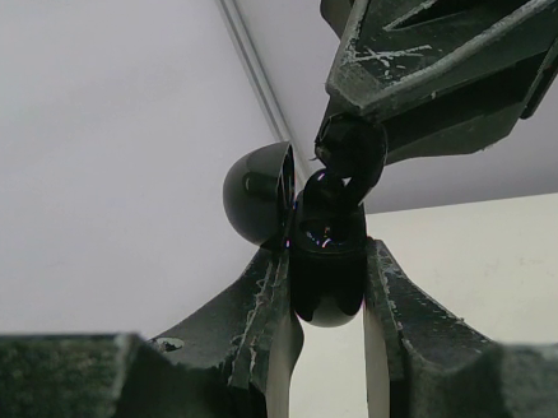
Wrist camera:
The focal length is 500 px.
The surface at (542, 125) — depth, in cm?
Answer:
72.8 centimetres
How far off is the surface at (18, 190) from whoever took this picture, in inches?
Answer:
24.4 inches
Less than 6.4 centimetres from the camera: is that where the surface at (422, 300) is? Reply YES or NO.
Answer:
NO
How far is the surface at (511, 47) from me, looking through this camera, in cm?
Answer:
13.1 centimetres
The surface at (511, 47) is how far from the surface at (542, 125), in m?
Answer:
0.693 metres
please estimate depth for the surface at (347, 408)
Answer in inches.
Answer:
21.0 inches
